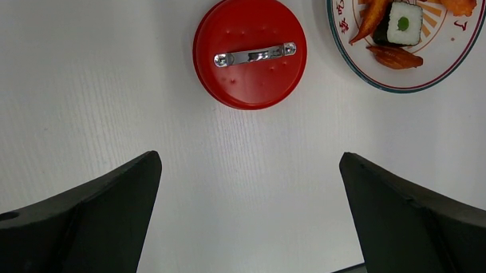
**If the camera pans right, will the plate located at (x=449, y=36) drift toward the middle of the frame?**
yes

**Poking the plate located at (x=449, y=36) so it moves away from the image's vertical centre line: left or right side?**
left

